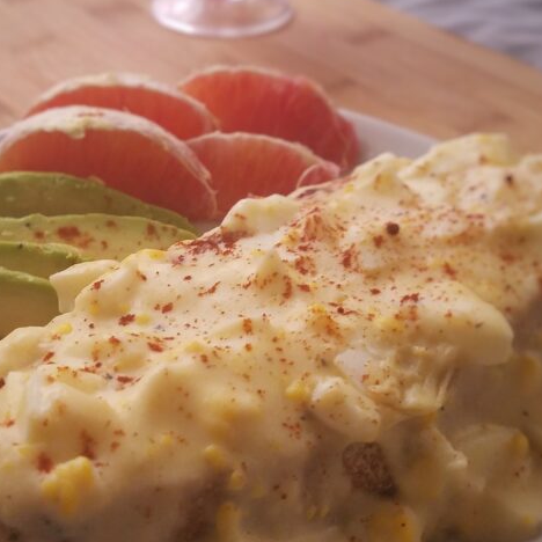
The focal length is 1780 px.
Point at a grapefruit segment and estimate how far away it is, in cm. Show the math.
Location: (109, 155)
Opposite edges: (9, 132), (209, 182)
Span in the image = √((209 - 9)² + (182 - 132)²) = 206 px
True span ≈ 5.5 cm
Distance from the camera = focal length × true span / span in the image = 1780 × 5.5 / 206 = 47.5 cm
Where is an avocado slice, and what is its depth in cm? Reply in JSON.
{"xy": [38, 232], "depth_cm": 45.5}
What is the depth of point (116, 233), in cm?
45.8
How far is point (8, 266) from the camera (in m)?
0.44
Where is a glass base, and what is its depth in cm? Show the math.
Location: (221, 8)
Opposite edges: (152, 6), (292, 12)
Span in the image = √((292 - 152)² + (12 - 6)²) = 140 px
True span ≈ 5.4 cm
Distance from the camera = focal length × true span / span in the image = 1780 × 5.4 / 140 = 68.7 cm
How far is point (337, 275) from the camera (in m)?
0.41
